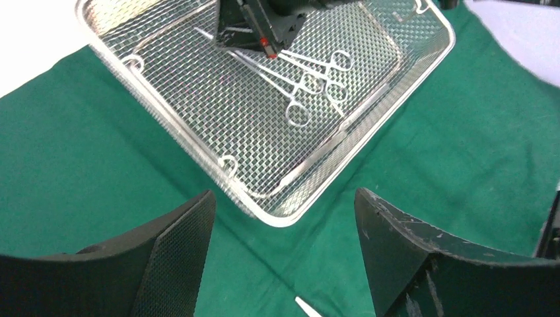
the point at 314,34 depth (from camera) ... 0.37 m.
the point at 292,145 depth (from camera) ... 0.33 m.
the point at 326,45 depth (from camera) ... 0.37 m.
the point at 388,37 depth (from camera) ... 0.41 m.
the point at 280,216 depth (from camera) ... 0.24 m.
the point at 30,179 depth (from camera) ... 0.24 m.
